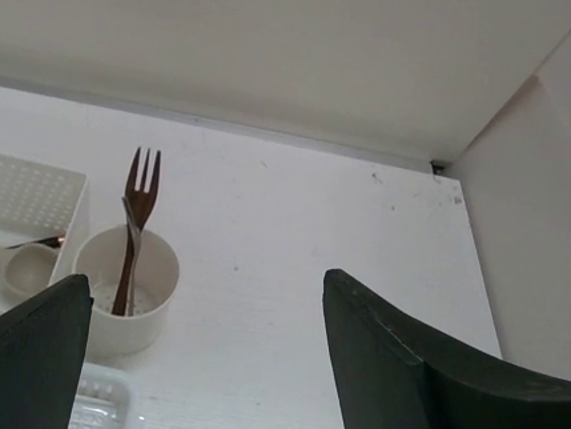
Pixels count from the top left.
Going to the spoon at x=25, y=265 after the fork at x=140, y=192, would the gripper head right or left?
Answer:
Left
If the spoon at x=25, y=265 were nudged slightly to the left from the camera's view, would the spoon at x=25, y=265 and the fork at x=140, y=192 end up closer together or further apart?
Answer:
Further apart
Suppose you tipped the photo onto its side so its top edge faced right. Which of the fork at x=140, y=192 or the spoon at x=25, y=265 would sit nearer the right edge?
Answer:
The fork
